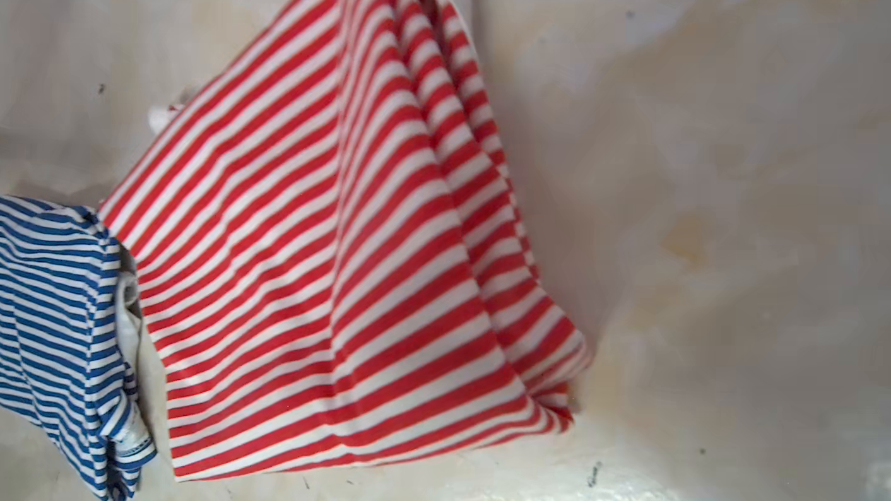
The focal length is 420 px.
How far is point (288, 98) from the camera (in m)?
0.175
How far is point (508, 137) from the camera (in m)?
0.142
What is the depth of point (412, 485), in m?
0.175
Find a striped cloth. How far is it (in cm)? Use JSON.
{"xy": [360, 329], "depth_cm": 13.6}
